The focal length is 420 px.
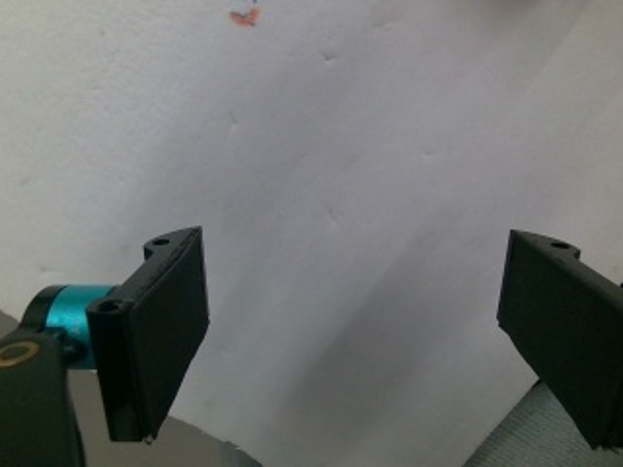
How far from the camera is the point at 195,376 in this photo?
0.489ft

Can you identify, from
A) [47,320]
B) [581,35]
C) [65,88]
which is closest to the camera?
[47,320]

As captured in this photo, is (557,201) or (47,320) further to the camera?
(557,201)

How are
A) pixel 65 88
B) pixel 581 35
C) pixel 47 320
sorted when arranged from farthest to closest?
pixel 65 88 → pixel 581 35 → pixel 47 320

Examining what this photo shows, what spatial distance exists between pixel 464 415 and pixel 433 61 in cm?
11.5

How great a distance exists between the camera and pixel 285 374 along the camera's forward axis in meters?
0.145

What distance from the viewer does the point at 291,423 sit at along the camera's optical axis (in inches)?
5.77

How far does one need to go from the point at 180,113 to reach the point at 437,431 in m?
0.137

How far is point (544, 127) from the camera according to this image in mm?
128

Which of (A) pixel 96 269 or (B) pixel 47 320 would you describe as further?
(A) pixel 96 269

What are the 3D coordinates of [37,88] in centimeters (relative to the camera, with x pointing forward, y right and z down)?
(14.6, -9.6, -5.1)

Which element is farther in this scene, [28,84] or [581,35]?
[28,84]

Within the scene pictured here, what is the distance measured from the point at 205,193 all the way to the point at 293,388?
0.073 metres

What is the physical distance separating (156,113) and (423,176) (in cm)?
9.1

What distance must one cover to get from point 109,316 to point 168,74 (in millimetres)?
100

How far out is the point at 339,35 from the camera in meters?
0.132

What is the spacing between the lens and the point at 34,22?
14.3 centimetres

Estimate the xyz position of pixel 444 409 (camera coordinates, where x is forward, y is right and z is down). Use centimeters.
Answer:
(14.0, 4.4, 5.9)

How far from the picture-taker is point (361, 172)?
0.135 metres

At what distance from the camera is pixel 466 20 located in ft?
0.417

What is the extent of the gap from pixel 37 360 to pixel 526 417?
5.77 inches

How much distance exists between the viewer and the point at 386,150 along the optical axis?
133 mm

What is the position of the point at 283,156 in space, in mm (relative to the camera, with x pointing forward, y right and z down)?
(138, -9, -25)
